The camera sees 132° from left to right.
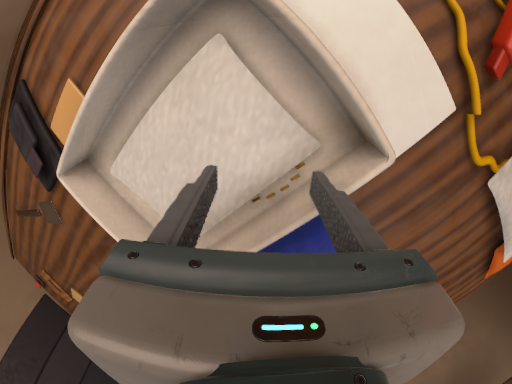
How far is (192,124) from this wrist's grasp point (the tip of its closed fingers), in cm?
11.7

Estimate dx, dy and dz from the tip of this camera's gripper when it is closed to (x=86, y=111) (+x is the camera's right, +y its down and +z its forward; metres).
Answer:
(-0.210, -0.085, -0.008)

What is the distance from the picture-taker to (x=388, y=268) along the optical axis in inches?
2.76

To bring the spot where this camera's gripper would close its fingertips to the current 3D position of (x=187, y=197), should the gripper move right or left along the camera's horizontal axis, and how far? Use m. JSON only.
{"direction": "left", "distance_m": 0.052}

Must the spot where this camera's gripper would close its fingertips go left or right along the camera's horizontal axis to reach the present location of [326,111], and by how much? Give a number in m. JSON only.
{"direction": "right", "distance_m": 0.075}

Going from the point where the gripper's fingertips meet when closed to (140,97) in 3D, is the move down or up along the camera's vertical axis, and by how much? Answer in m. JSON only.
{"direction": "up", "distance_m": 0.115}

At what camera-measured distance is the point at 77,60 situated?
236 millimetres

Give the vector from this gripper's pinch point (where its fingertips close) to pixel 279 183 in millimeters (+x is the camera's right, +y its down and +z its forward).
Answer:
(23, 0, 86)

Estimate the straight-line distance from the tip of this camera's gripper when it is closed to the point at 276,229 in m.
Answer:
0.07

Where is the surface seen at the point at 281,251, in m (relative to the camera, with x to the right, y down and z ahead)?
(0.038, 0.088, 0.320)

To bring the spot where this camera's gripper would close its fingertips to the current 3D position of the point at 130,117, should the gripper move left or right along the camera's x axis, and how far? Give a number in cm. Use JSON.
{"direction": "left", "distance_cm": 18.4}

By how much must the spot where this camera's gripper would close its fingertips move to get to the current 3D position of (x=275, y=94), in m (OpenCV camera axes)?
(0.014, -0.101, 0.032)

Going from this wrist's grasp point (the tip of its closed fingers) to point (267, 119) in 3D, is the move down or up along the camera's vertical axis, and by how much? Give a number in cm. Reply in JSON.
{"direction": "up", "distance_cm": 7.1}

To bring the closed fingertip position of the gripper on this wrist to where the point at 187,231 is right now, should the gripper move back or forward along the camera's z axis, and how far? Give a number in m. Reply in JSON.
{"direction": "back", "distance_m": 0.097}

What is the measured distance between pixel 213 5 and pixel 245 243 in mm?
297

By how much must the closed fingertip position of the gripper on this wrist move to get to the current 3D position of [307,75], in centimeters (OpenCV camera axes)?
(5.0, -12.1, 1.7)

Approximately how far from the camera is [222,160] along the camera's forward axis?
272 mm

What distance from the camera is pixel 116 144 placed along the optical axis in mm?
288

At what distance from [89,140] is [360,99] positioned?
35.5 centimetres

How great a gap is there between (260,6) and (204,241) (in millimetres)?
341
